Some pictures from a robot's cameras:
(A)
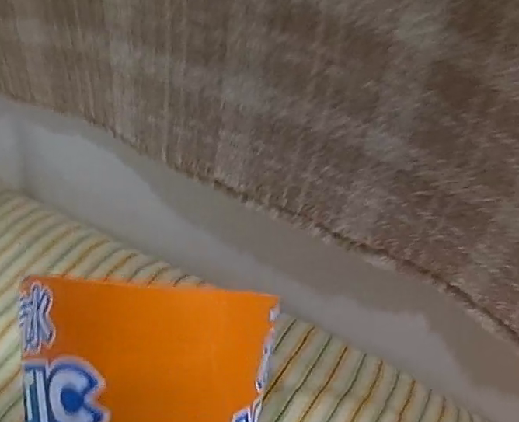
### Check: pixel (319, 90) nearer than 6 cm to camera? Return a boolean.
False

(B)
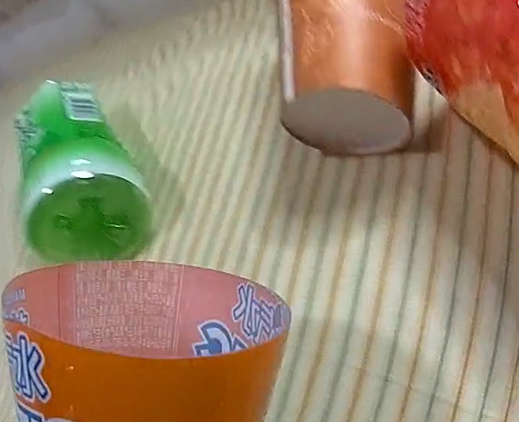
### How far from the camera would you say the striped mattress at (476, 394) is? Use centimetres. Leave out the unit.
13.9

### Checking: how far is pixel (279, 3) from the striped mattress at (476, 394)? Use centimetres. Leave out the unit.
16.1

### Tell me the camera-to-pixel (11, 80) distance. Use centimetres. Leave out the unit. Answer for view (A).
19.2

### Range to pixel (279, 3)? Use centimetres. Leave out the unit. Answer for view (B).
18.7

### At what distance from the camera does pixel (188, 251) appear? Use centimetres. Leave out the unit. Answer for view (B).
22.5

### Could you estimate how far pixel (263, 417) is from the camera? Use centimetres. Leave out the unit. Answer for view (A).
18.3

